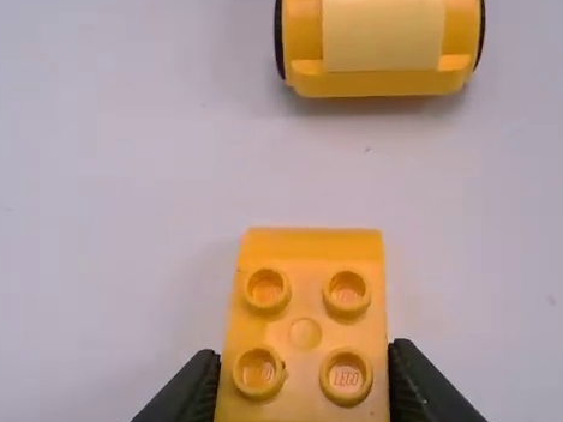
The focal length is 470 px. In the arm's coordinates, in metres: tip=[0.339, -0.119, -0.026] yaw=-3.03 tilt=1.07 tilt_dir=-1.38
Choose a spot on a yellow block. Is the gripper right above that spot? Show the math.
Yellow block: pixel (301, 413)
Where the gripper would land: (302, 370)
Error right in the image ≈ 0.001 m
Error up in the image ≈ -0.010 m
Image right, in the arm's axes = (cos(yaw), sin(yaw)) = (cos(-3.03), sin(-3.03)) = (-0.994, -0.111)
Image up, in the arm's axes = (-sin(yaw), cos(yaw)) = (0.111, -0.994)
Move = error right × image right + error up × image up = 0.001 × (-0.994, -0.111) + (-0.010) × (0.111, -0.994) = (-0.002, 0.010) m
Goal = tip + move = (0.339, -0.119) + (-0.002, 0.010) = (0.337, -0.109) m
Distance to move = √((-0.002)² + 0.010²) = 0.010 m
Lined up (within 0.02 m)? 0.010 < 0.02, so yes
